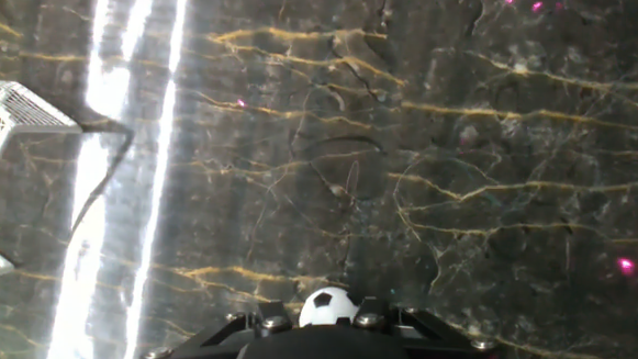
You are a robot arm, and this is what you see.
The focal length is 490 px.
Prompt: How far is the spot at pixel [630, 202] from me, looking through this camera, in meters? Just the number.
Response: 0.258

Prompt: what depth is the spot at pixel [492, 133] at
[meters] Just the number.
Response: 0.271

Prompt: how far the spot at pixel [114, 304] from the spot at pixel [22, 326]
[meters] Just the number.
Response: 0.074

Prompt: I want to know how far the spot at pixel [384, 176] is from the camera. [meters] Just the number.
Response: 0.286

Prompt: Checking: how far is the spot at pixel [114, 304] from my camera right now, in meters? Just the number.
Response: 0.332

Prompt: Can you estimate how far the spot at pixel [630, 202] is from the spot at pixel [492, 133], in meters? Just the number.
Response: 0.079

Prompt: Let me know the depth of the spot at pixel [113, 284]. [meters] Just the number.
Response: 0.331

Prompt: Let me know whether the spot at pixel [22, 326] is farther from the camera than 0.77 meters. Answer yes or no.
Response: no

